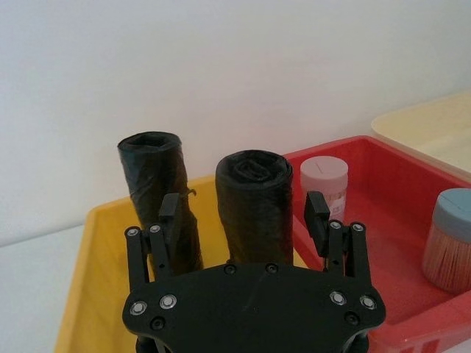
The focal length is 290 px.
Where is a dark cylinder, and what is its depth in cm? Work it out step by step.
Position in the image: (252, 178)
Endpoints: (218, 207), (291, 206)
Size in pixels = √((291 − 218)² + (207 − 206)²) = 73 px
Actual size ≈ 4.5 cm
Depth = focal length × actual size / size in pixels = 290 × 4.5 / 73 = 17.9 cm
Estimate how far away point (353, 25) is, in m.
0.45
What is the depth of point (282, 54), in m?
0.42
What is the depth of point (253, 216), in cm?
16.9
